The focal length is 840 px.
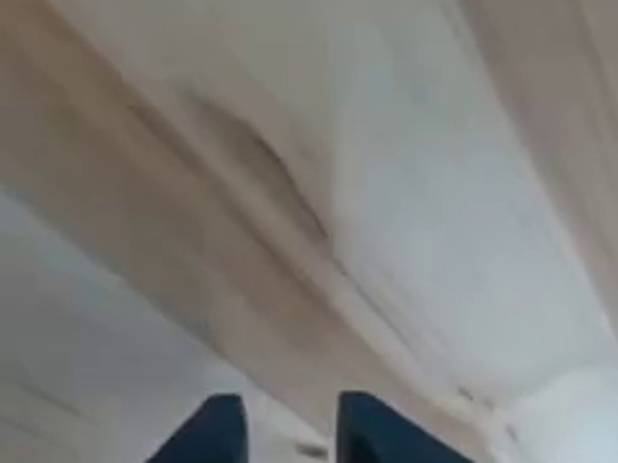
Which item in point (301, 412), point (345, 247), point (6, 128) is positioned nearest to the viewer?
point (6, 128)

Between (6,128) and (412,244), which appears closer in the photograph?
(6,128)

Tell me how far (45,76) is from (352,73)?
0.094 ft

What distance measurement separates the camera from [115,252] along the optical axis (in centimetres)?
8.9

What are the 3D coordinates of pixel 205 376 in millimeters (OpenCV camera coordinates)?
(-14, 19, 110)

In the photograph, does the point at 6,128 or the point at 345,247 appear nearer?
the point at 6,128

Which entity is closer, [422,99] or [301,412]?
[422,99]

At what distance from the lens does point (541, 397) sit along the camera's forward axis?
0.139 m

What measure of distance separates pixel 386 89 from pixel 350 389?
52 mm

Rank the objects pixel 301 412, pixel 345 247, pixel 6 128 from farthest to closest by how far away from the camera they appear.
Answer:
pixel 301 412 → pixel 345 247 → pixel 6 128

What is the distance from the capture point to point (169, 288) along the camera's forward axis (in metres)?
0.096

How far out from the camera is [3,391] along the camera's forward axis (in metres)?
0.101

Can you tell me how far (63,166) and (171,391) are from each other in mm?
42

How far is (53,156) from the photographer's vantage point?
0.078m

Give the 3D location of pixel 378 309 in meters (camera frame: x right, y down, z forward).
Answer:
(0.009, 0.010, 0.109)

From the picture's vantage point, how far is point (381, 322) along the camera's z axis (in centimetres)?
11.1

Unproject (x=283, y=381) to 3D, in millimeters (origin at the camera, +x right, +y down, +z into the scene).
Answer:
(-4, 21, 115)

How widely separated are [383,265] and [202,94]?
36mm

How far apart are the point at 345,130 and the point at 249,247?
0.018 meters

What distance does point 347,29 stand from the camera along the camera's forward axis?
0.255ft

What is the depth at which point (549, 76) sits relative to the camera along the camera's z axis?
0.089m

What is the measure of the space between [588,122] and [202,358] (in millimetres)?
53

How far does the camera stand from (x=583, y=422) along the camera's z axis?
0.488 ft
